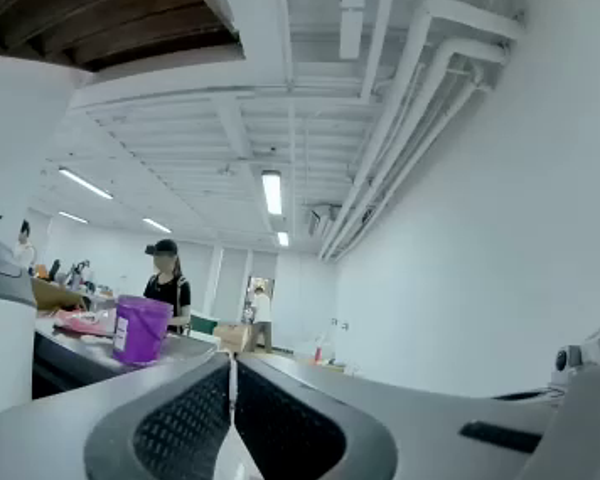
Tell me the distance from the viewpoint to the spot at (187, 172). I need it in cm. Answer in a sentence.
Measured from the camera, the spot at (187, 172) is 326.1cm away.

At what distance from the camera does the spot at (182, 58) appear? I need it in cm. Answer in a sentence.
The estimated depth of the spot at (182, 58) from the camera is 129.0cm.

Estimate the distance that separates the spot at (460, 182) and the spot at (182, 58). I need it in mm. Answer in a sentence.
The distance from the spot at (460, 182) to the spot at (182, 58) is 1941mm.

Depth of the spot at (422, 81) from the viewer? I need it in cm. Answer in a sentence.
The distance between the lens and the spot at (422, 81) is 132.5cm.

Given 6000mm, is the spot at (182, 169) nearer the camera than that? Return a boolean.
True

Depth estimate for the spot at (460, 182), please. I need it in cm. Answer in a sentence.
In this image, the depth of the spot at (460, 182) is roughly 156.2cm.

